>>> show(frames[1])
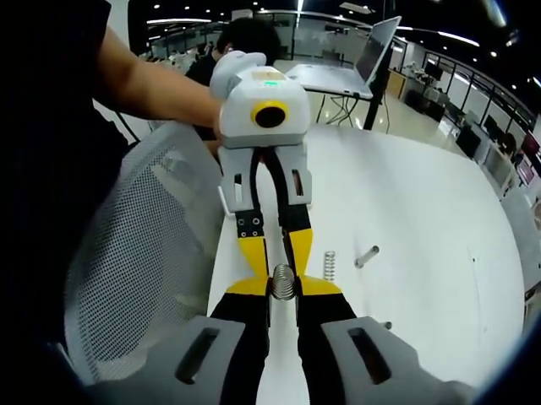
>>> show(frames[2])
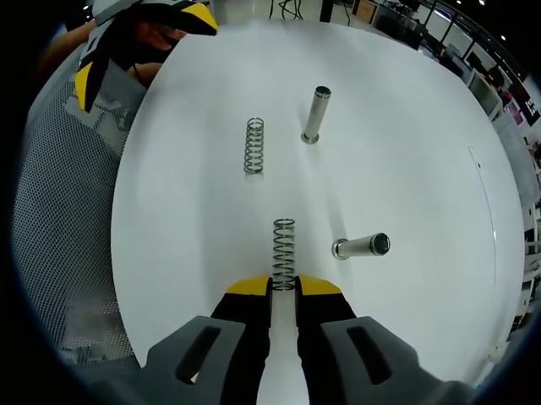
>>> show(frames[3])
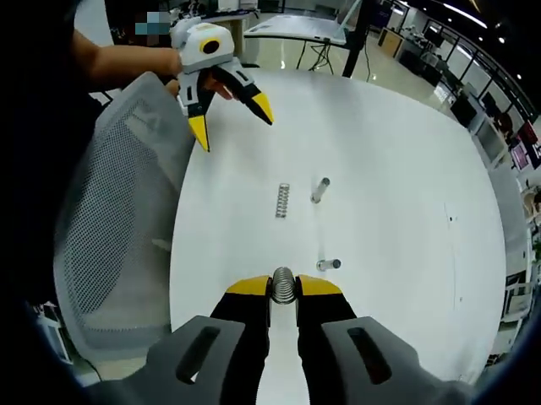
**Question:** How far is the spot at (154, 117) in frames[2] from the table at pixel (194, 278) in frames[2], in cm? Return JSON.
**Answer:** {"value_cm": 19.6}

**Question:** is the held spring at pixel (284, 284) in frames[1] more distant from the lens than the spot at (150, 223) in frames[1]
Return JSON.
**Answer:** {"value": false}

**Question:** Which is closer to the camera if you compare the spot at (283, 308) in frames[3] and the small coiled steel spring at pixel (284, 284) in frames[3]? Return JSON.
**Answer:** {"value": "small coiled steel spring at pixel (284, 284) in frames[3]"}

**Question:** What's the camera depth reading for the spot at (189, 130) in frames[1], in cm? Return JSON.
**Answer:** {"value_cm": 25.2}

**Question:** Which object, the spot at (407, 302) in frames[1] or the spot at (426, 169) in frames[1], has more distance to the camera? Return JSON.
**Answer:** {"value": "spot at (426, 169) in frames[1]"}

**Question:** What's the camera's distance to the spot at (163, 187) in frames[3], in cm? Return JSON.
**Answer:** {"value_cm": 28.2}

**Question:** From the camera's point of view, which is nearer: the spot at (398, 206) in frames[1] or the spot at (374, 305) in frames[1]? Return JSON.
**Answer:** {"value": "spot at (374, 305) in frames[1]"}

